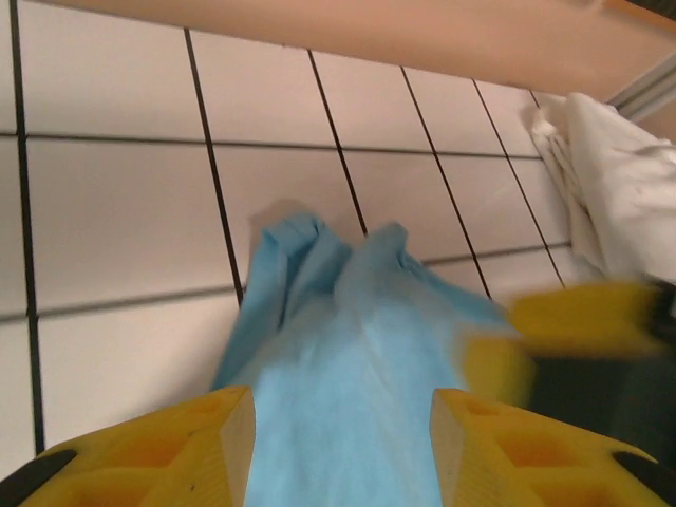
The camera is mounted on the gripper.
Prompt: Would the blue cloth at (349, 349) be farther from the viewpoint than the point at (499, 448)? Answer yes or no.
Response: yes

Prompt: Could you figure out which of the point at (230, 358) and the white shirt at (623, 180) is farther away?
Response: Comparing the point at (230, 358) with the white shirt at (623, 180), the object at greater depth is the white shirt at (623, 180).

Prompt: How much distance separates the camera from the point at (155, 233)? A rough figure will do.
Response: From where the picture was taken, the point at (155, 233) is about 234 millimeters away.

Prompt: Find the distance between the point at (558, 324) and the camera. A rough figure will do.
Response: The distance from the camera to the point at (558, 324) comes out to 200 millimeters.

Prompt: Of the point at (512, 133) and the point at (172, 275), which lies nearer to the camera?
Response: When the point at (512, 133) and the point at (172, 275) are compared by distance to the camera, the closer is the point at (172, 275).

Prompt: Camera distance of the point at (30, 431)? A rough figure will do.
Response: Along the camera's viewing axis, the point at (30, 431) is 178 millimeters out.

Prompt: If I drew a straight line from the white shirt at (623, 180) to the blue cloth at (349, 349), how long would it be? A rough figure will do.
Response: In the real scene, the white shirt at (623, 180) and the blue cloth at (349, 349) are separated by 343 millimeters, point to point.

